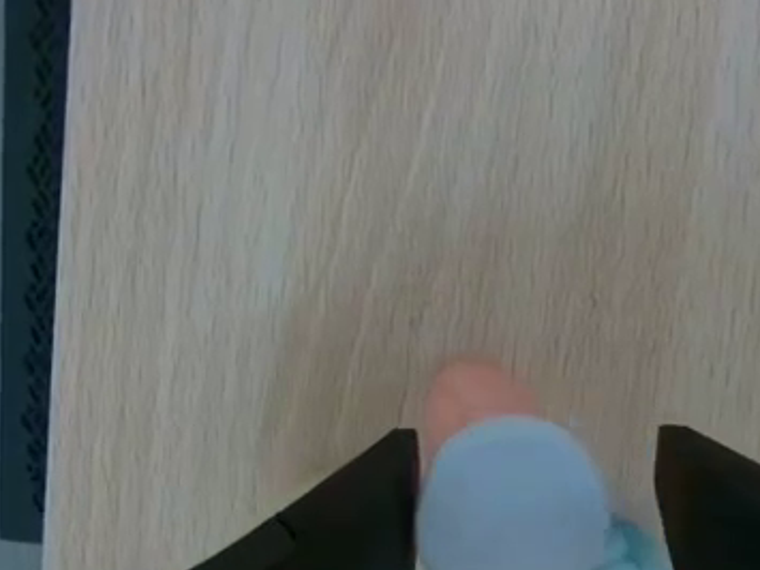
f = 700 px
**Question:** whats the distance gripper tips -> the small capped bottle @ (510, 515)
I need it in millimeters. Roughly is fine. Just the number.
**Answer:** 20

